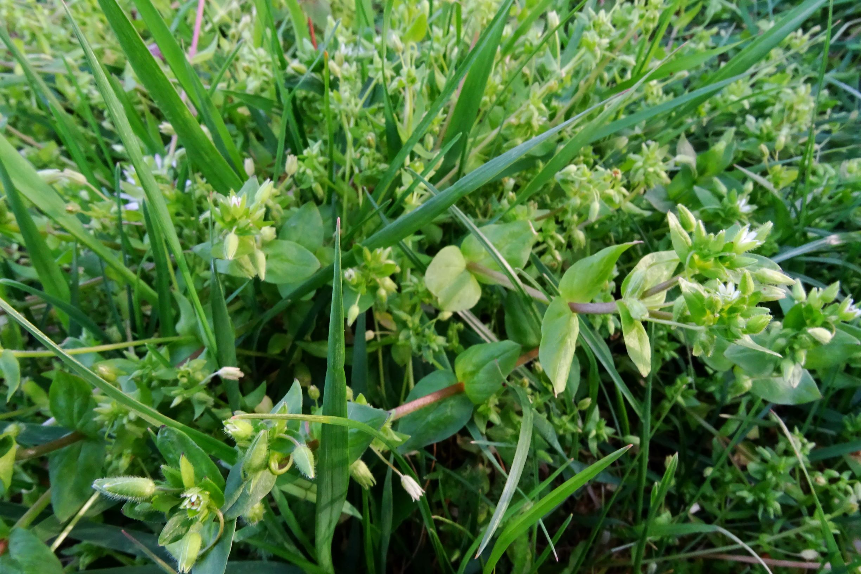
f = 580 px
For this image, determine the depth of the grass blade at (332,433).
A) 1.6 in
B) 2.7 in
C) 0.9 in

B) 2.7 in

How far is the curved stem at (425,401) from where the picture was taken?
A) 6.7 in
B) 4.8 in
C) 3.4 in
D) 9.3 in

C) 3.4 in

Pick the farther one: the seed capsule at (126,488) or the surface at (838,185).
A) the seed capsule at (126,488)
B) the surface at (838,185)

B) the surface at (838,185)

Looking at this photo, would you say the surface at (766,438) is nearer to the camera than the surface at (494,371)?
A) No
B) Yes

A) No

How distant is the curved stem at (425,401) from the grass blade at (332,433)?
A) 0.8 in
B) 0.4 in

A) 0.8 in

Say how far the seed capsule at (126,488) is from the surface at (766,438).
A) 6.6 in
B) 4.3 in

B) 4.3 in

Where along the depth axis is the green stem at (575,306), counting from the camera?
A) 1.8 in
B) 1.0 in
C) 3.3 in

C) 3.3 in

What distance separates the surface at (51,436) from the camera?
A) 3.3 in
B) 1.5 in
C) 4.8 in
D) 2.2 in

A) 3.3 in

